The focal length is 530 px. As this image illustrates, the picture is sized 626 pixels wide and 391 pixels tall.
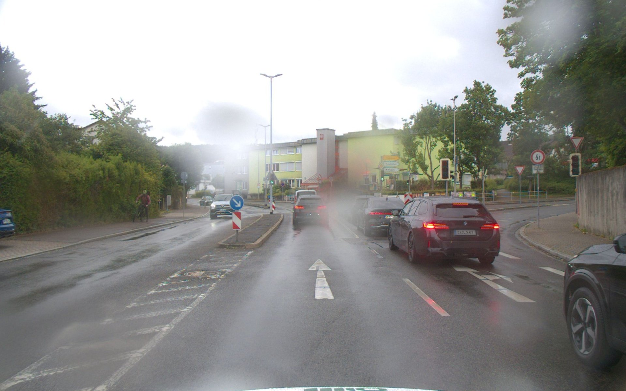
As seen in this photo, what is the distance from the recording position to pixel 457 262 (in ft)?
37.1

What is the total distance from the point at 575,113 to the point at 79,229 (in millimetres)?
21544

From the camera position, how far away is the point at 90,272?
10.8 meters

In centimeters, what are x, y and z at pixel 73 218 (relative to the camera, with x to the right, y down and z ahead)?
(-1082, 111, 2329)

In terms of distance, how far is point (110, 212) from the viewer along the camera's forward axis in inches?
1106

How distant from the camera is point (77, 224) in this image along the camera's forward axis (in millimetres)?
23884

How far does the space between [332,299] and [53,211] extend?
58.0 ft

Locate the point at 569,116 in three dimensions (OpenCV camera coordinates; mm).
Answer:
(11181, -3210, 23395)

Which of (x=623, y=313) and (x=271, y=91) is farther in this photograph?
(x=271, y=91)

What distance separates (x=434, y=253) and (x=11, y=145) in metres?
15.4

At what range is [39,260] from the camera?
43.6 feet

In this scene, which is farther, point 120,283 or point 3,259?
point 3,259

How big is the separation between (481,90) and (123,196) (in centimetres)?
5176

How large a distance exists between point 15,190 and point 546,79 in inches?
775

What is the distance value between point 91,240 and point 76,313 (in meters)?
12.8

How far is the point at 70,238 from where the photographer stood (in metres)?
18.4

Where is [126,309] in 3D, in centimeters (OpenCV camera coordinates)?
(-257, 149, 706)

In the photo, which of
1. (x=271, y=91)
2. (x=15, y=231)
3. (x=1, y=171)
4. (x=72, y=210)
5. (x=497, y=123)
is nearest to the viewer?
(x=15, y=231)

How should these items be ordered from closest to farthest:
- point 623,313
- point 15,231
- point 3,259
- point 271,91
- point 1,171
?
point 623,313
point 3,259
point 15,231
point 1,171
point 271,91

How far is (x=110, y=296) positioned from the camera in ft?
26.4

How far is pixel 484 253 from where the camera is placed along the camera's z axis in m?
11.3

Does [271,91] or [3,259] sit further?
[271,91]

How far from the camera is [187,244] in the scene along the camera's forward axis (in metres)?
15.1
